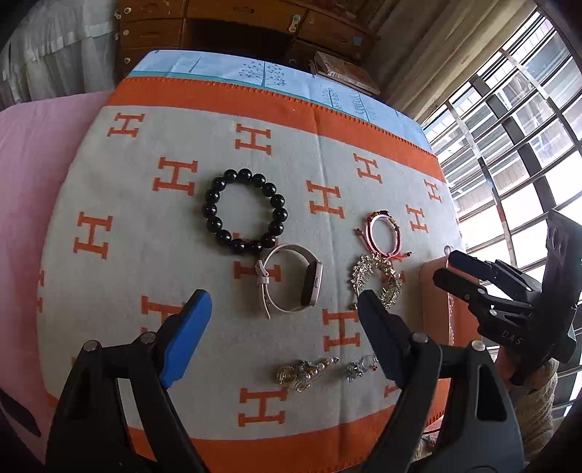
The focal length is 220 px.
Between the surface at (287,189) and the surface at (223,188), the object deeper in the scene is the surface at (287,189).
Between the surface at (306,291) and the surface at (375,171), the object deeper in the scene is the surface at (375,171).
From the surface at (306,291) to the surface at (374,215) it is 14.1 cm.
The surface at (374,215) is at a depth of 27.4 cm.
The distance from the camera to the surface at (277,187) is 24.8 cm.
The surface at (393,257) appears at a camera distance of 26.9 cm.
